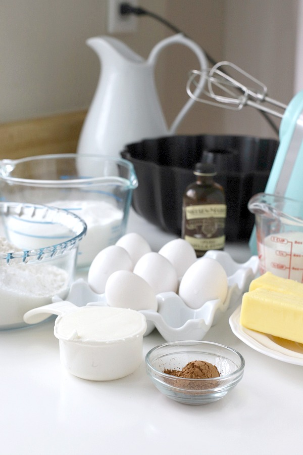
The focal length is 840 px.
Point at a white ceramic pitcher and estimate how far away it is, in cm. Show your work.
Pixel: (129, 97)
Endpoints: (96, 153), (180, 33)
Span in the image = √((180 - 96)² + (153 - 33)²) = 146 px
Physical span ≈ 22.9 cm
Distance = focal length · physical span / span in the image = 840 · 22.9 / 146 = 131.8 cm
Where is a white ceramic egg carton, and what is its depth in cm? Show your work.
Pixel: (175, 308)
Endpoints: (54, 302), (246, 289)
Span in the image = √((246 - 54)² + (302 - 289)²) = 192 px
Physical span ≈ 20.9 cm
Distance = focal length · physical span / span in the image = 840 · 20.9 / 192 = 91.4 cm
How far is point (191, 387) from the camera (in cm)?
79.3
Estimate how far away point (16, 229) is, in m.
1.04
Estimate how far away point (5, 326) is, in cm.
89.8
